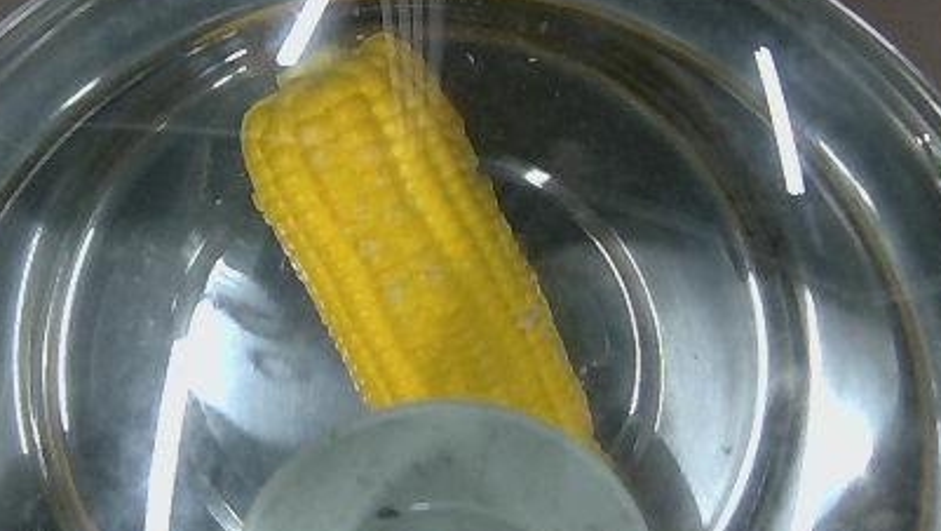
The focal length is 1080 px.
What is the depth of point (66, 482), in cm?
27.7
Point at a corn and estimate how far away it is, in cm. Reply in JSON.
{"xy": [371, 191], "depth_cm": 23.4}
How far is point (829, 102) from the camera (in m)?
0.207
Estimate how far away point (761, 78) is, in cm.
21.0
